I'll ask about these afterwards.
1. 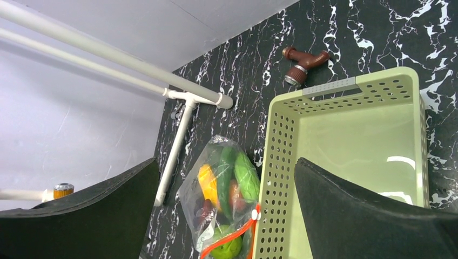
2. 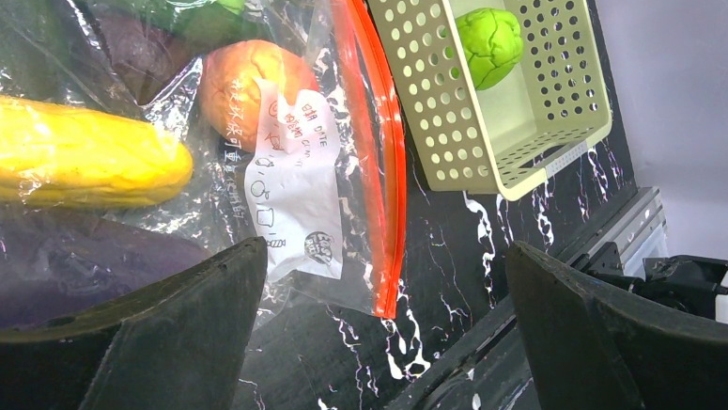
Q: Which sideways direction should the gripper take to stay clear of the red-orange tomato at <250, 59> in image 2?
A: right
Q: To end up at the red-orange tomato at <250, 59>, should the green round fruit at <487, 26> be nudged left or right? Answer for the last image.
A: left
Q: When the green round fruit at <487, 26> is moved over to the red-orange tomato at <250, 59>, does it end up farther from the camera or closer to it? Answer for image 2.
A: closer
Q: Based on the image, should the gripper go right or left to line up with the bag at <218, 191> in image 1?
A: left
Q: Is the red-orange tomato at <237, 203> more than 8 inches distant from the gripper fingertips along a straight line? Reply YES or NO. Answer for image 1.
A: YES
